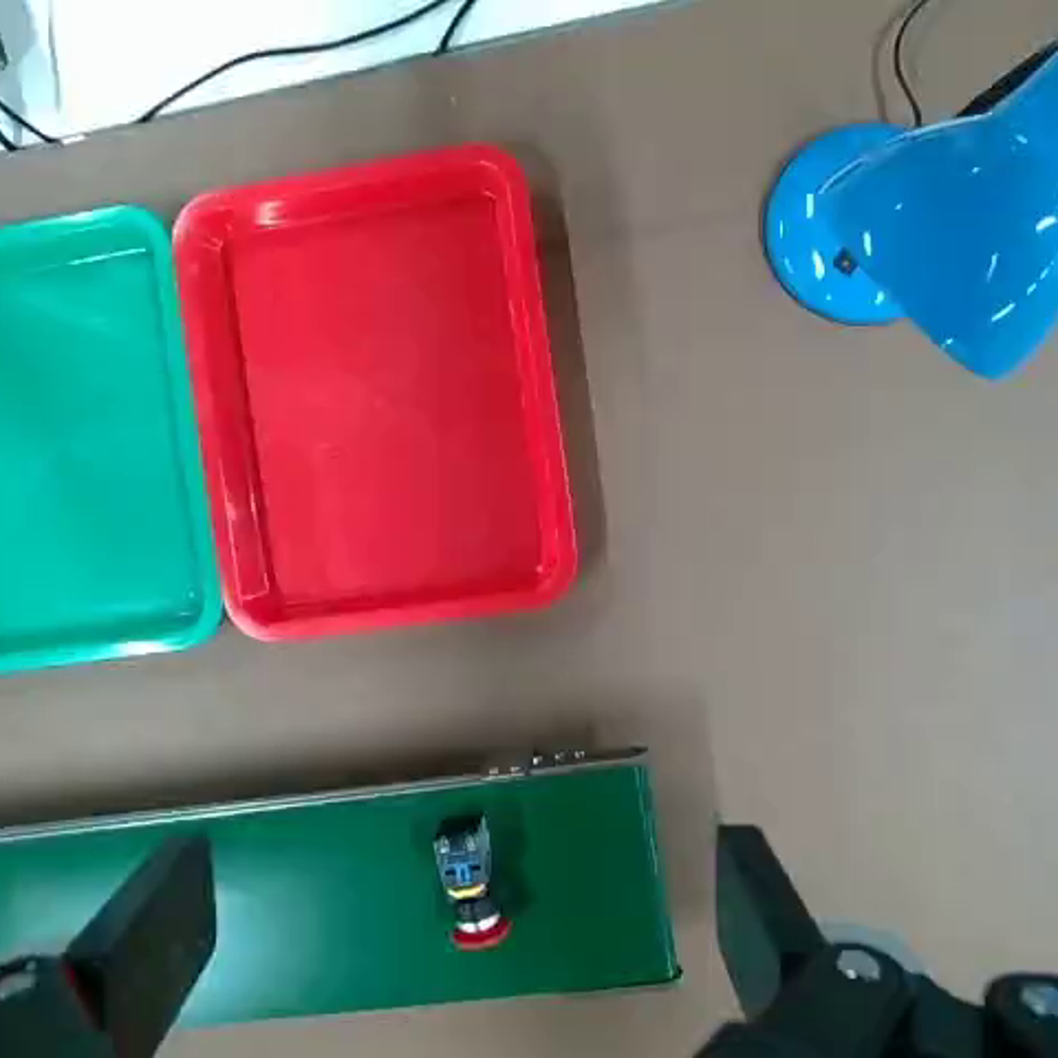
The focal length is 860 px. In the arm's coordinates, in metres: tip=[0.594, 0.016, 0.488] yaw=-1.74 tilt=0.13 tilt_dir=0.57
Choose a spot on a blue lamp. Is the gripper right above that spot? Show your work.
Blue lamp: pixel (953, 225)
Going straight down, the gripper lands at: (569, 594)
Error right in the image ≈ 0.155 m
Error up in the image ≈ 0.163 m
Image right, in the arm's axes = (cos(yaw), sin(yaw)) = (cos(-1.74), sin(-1.74)) = (-0.168, -0.986)
Image up, in the arm's axes = (-sin(yaw), cos(yaw)) = (0.986, -0.168)
Move = error right × image right + error up × image up = 0.155 × (-0.168, -0.986) + 0.163 × (0.986, -0.168) = (0.135, -0.180) m
New position = tip + move = (0.594, 0.016) + (0.135, -0.180) = (0.729, -0.164) m
Distance to move = √(0.135² + (-0.180)²) = 0.225 m
Lined up (within 0.02 m)? 0.225 ≥ 0.02, so no
